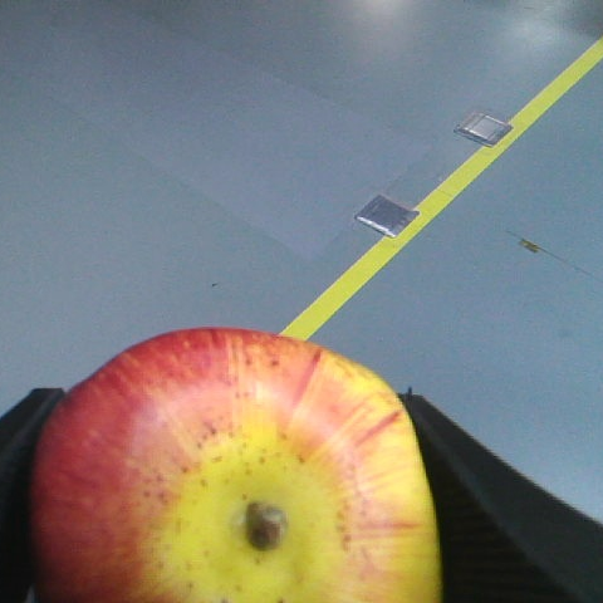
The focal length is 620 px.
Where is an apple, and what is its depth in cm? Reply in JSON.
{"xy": [228, 465], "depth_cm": 9.5}
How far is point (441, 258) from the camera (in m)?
1.456
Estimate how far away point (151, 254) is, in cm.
153.8
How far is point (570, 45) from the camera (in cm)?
196.8
